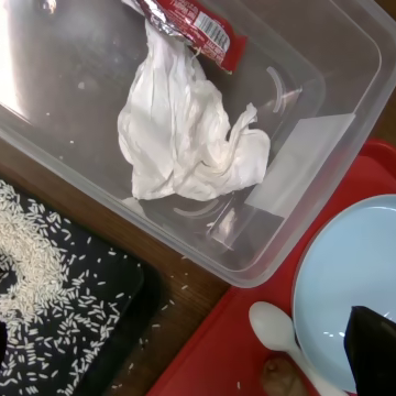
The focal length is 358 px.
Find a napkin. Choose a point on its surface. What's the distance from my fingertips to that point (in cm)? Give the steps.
Where the fingertips would meet: pixel (171, 325), depth ≈ 9.5 cm
Napkin: pixel (192, 139), depth ≈ 27.2 cm
Ahead = object depth − fingertip depth = 27.2 − 9.5 = 17.7 cm
Right of the fingertips ≈ 1.4 cm
Down from the fingertips ≈ -7.9 cm
Distance = √(ahead² + right² + down²) = √(17.7² + 1.4² + (-7.9)²) = 19.4 cm
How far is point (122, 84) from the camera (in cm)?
28.0
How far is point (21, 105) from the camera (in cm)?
26.8
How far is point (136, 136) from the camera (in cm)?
27.2
